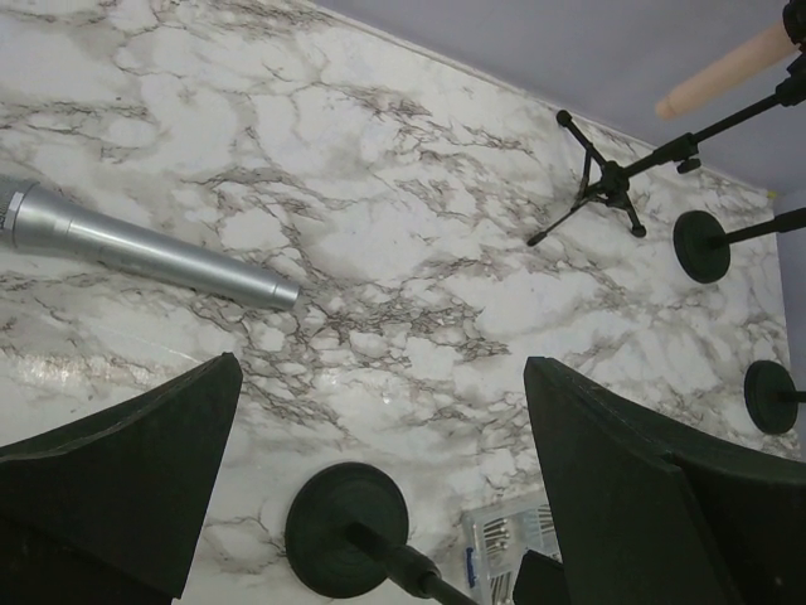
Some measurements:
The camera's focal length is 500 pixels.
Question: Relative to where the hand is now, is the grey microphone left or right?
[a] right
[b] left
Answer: b

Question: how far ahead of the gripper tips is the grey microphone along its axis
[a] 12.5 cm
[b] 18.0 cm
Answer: b

